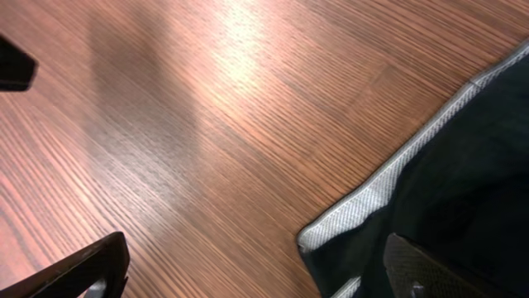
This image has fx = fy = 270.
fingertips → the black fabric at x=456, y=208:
14.7 centimeters
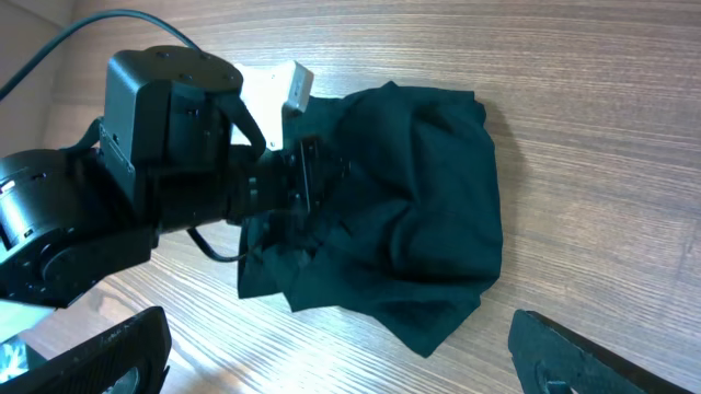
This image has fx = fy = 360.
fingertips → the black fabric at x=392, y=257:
28.5 centimeters
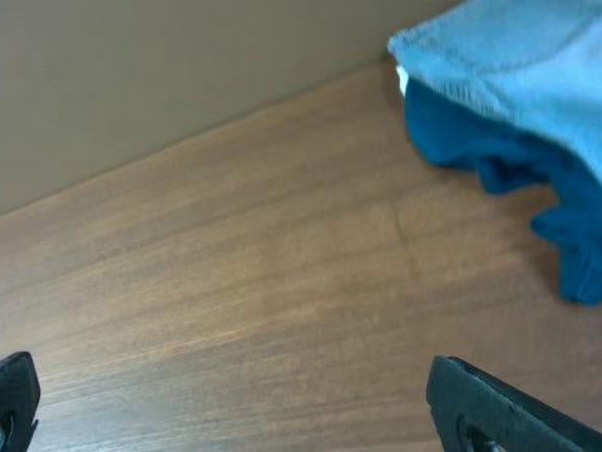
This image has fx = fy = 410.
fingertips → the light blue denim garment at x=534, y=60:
39.8 centimeters
